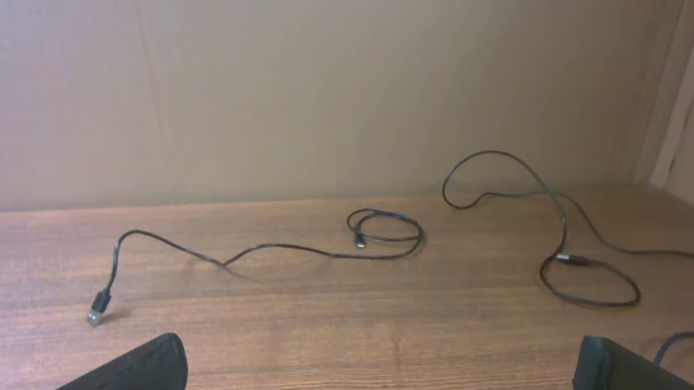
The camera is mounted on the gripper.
Please say if the small plug at (102, 299) is on the left or right of the tool. -> My answer: left.
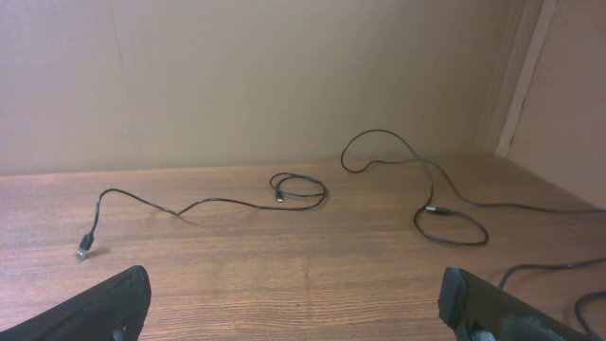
Please say if the small plug at (87, 240) is on the left or right of the tool. -> My answer: left.
